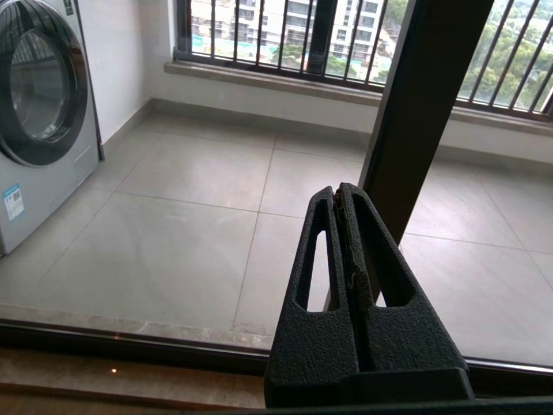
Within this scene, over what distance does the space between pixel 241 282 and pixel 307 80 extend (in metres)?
1.40

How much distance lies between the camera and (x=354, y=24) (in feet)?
6.54

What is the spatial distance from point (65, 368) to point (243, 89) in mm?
1586

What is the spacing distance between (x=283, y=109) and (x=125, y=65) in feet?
2.72

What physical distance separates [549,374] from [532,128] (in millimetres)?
1662

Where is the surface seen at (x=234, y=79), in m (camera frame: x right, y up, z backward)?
(-0.233, 0.706, -2.061)

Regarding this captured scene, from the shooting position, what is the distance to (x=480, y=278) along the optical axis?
138.8cm

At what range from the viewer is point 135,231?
1346 mm

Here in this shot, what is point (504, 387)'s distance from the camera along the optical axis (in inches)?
40.66

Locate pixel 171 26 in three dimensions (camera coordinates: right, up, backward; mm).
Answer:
(-539, 929, -1942)

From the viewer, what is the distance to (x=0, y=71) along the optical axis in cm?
97.5

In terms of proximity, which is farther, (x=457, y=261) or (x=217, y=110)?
(x=217, y=110)

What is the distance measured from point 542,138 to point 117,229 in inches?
92.46

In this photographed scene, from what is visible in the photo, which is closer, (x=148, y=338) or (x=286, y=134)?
(x=148, y=338)

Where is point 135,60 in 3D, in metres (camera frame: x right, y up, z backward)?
(-0.689, 0.719, -1.866)

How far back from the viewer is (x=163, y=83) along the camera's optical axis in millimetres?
2086

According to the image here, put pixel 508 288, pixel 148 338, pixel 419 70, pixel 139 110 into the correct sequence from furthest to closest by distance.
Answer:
pixel 139 110 > pixel 508 288 > pixel 148 338 > pixel 419 70

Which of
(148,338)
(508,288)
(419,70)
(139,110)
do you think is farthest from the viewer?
(139,110)

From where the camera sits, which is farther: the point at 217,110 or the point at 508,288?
the point at 217,110

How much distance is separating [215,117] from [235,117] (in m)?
0.11

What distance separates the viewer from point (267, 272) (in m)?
1.28

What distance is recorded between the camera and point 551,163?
2150 mm

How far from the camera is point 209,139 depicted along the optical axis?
187.9 cm
